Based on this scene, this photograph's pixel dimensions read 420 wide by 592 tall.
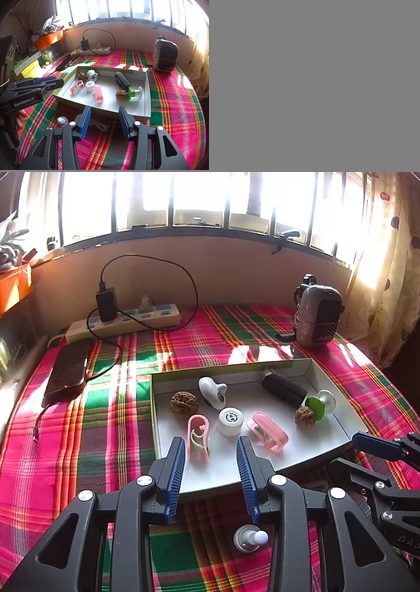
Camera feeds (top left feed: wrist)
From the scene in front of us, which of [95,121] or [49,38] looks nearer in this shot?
[95,121]

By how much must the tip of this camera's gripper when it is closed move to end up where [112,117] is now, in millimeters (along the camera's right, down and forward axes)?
(17, 24, 28)

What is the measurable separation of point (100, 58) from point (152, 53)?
0.350 meters

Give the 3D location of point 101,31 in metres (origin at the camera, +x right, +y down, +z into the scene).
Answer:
(-0.015, -0.367, 0.439)

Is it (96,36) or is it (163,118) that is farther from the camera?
(96,36)

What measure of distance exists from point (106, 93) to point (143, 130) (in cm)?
16.1

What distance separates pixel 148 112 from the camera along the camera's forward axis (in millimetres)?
140

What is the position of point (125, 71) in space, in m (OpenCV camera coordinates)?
(0.066, -0.050, 0.239)

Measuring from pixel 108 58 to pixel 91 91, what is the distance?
0.221 m

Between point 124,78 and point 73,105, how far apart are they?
5.85 inches

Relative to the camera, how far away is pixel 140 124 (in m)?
0.072

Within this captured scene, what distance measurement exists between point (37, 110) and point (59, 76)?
0.179 m

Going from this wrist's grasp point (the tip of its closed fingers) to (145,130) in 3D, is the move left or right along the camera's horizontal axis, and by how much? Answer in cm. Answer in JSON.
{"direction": "right", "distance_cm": 3.9}

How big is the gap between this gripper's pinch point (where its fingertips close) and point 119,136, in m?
0.067

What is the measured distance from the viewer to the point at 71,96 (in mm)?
222

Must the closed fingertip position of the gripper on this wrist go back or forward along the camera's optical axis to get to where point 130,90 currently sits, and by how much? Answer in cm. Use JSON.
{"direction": "forward", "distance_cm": 4.6}

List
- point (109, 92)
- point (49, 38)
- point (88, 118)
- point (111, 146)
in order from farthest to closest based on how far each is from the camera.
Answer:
point (49, 38), point (109, 92), point (111, 146), point (88, 118)

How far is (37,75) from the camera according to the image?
383 mm

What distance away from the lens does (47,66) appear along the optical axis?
457 mm

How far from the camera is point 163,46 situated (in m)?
0.198

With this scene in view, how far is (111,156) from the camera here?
0.108m

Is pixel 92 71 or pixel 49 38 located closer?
pixel 92 71

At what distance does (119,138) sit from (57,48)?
657 mm

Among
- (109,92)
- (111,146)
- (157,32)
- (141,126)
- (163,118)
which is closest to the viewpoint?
(141,126)

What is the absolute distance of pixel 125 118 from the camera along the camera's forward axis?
8.5 centimetres

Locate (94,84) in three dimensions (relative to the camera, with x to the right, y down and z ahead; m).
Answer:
(-0.028, -0.010, 0.224)

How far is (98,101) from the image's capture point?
18.7cm
